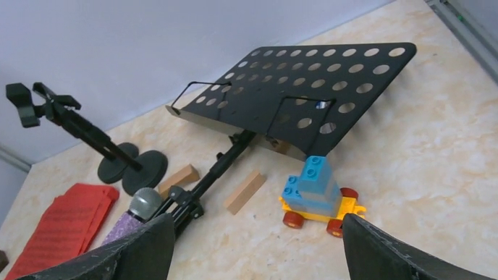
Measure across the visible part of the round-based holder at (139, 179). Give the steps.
Real size: about 10.5 cm
Opposite edges: (127, 193), (161, 153)
Size in pixels = sqrt((161 - 127)^2 + (193 - 153)^2) = 52 px
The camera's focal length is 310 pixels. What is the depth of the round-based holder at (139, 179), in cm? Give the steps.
Depth = focal length * real size / size in pixels = 310 * 10.5 / 52 = 62.6 cm
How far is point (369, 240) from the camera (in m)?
0.112
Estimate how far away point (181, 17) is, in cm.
66.6
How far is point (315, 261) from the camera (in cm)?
39.8
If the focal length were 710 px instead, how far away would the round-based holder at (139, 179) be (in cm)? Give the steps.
Depth = focal length * real size / size in pixels = 710 * 10.5 / 52 = 143.4 cm
